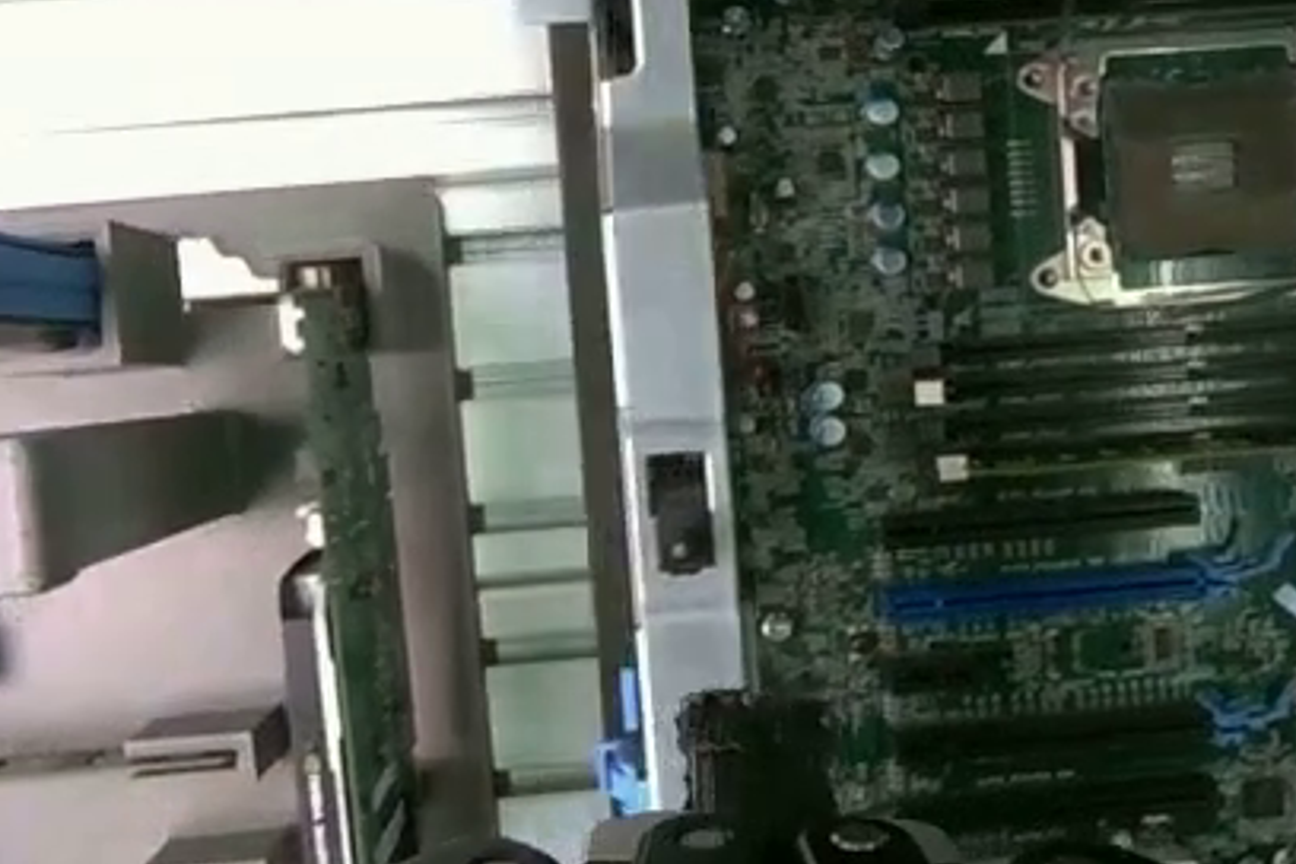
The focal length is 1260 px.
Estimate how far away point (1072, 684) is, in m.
0.355
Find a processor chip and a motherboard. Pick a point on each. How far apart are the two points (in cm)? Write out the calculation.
Processor chip: at (1208, 157), depth ≈ 35.0 cm
Motherboard: at (1208, 243), depth ≈ 35.0 cm
Gap across the image ≈ 2.4 cm
Depth gap = 35.0 − 35.0 = 0.0 cm
Total distance = √(gap across the image² + depth gap²) = √(2.4² + 0.0²) = 2.4 cm
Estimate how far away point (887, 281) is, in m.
0.350
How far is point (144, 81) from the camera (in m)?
0.363
